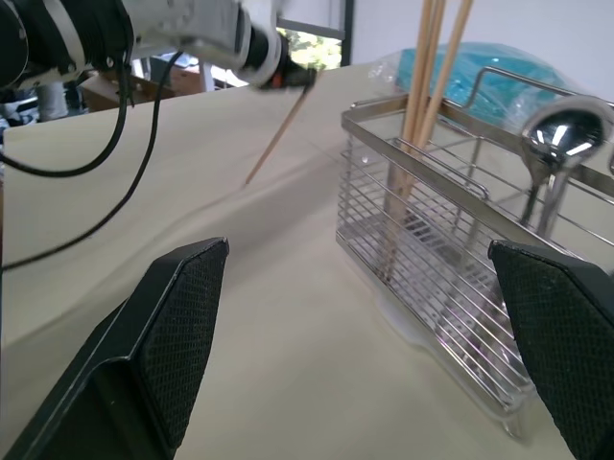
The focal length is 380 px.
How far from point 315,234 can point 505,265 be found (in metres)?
0.306

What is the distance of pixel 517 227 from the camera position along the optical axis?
174mm

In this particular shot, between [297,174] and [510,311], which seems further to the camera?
[297,174]

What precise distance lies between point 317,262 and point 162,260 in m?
0.291

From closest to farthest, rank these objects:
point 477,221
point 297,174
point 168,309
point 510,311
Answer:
point 168,309, point 510,311, point 477,221, point 297,174

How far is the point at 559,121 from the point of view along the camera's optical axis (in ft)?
0.679

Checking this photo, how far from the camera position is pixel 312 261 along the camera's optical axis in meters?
0.366

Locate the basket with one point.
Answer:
[432, 268]

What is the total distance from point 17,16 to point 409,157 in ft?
0.784

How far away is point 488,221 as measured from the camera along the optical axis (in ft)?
0.601

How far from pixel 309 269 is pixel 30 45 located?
0.859 ft

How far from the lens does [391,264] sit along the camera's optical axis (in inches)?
12.37

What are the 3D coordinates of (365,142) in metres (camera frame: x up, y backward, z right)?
(0.062, -0.270, 0.045)

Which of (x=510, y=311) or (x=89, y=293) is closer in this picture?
(x=510, y=311)

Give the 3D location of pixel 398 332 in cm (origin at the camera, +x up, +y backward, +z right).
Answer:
(-8.2, -30.0, 7.7)

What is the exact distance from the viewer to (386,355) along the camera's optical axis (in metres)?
0.283

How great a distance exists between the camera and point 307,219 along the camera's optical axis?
41.9 centimetres

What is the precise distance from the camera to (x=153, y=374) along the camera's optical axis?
0.060m
